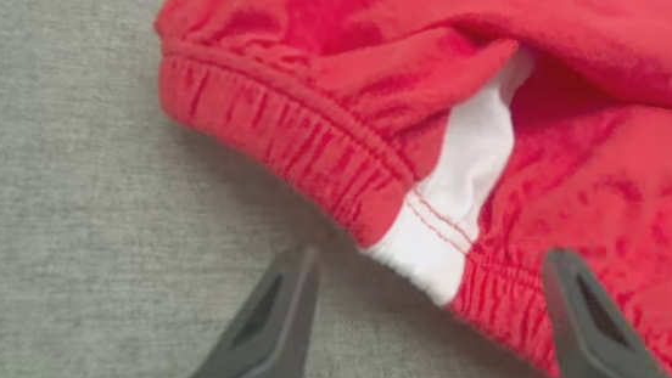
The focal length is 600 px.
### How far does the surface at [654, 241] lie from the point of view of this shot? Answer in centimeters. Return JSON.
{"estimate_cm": 13.7}

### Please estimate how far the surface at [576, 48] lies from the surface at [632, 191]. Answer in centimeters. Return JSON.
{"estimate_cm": 3.9}

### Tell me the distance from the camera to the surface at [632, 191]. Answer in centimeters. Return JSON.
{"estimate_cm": 14.1}

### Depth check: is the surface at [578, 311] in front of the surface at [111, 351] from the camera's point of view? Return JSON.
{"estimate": true}

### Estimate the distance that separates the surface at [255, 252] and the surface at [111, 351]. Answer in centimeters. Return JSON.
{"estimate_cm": 3.6}

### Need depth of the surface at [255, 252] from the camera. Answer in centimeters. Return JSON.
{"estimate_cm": 14.4}

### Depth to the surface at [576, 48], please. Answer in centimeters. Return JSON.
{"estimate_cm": 14.4}

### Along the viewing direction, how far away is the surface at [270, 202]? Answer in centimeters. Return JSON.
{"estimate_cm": 15.4}

